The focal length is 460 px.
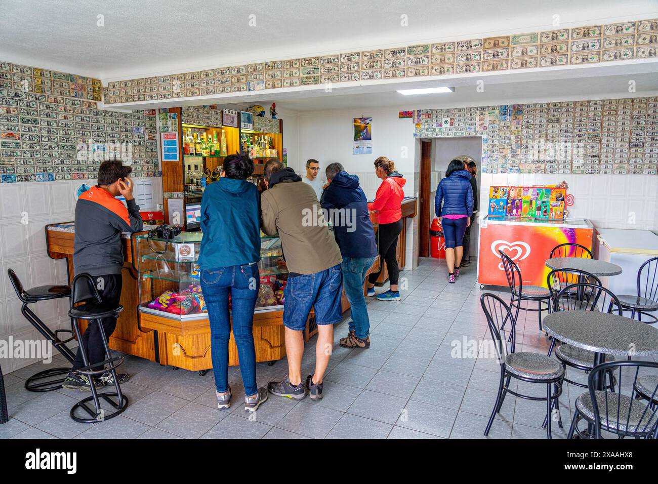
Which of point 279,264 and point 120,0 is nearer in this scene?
point 120,0

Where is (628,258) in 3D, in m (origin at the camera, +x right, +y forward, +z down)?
(3.04, 4.62, 0.17)

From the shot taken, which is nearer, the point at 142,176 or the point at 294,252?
the point at 294,252

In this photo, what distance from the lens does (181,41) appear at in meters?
3.78

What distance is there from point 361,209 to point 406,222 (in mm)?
3360

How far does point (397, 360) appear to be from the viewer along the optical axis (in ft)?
13.4

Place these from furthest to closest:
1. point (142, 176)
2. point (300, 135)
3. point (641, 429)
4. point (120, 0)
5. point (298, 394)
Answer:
1. point (300, 135)
2. point (142, 176)
3. point (298, 394)
4. point (120, 0)
5. point (641, 429)

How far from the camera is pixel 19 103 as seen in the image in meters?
4.11

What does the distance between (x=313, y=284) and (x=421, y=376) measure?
4.37ft

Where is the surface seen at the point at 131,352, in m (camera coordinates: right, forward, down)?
(-1.76, 4.07, 0.99)

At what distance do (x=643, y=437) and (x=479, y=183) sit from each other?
6.95 metres

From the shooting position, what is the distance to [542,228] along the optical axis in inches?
233

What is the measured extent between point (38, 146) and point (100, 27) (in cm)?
155

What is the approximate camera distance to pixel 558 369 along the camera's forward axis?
271 cm

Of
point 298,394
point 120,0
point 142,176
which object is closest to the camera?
point 120,0

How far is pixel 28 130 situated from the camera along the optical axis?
4176mm

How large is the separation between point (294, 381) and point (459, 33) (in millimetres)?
2917

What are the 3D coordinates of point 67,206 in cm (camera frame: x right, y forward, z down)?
(-262, 456, -36)

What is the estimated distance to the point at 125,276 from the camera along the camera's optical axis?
402 cm

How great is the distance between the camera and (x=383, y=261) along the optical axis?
6.35 metres

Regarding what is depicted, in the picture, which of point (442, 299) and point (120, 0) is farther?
point (442, 299)

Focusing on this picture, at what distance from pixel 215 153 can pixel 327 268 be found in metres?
3.61
